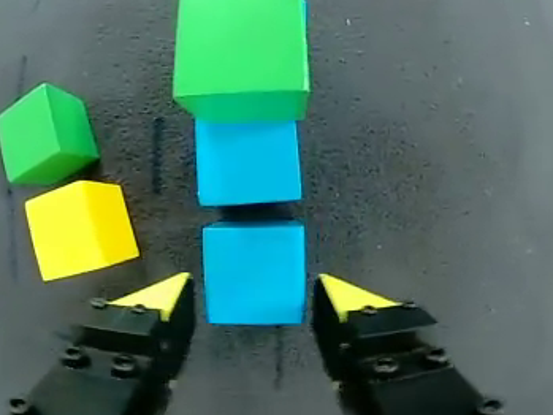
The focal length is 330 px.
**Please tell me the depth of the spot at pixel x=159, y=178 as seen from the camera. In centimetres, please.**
Around 12.6 centimetres.

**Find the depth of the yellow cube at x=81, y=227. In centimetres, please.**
That's 9.7 centimetres.

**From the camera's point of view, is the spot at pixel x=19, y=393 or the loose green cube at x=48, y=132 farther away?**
The spot at pixel x=19, y=393 sits farther back.

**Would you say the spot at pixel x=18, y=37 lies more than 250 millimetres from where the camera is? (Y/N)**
N

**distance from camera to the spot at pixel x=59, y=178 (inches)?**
Approximately 4.8 inches.

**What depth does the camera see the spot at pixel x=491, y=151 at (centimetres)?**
Around 12.3 centimetres.

